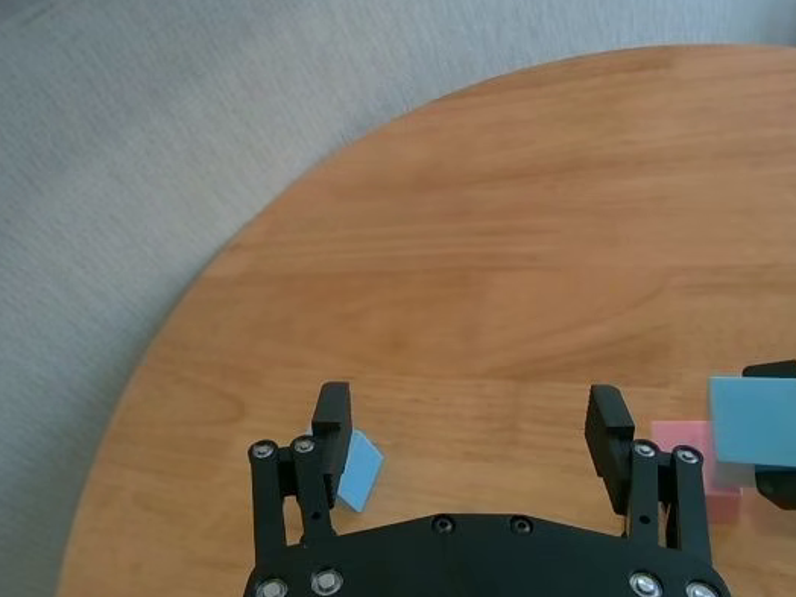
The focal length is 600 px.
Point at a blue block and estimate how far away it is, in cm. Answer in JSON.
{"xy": [761, 415], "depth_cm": 19.7}
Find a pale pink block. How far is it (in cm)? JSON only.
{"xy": [723, 491], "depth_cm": 21.9}
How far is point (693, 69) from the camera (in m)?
0.438
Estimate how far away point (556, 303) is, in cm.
34.1
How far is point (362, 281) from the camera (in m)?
0.406
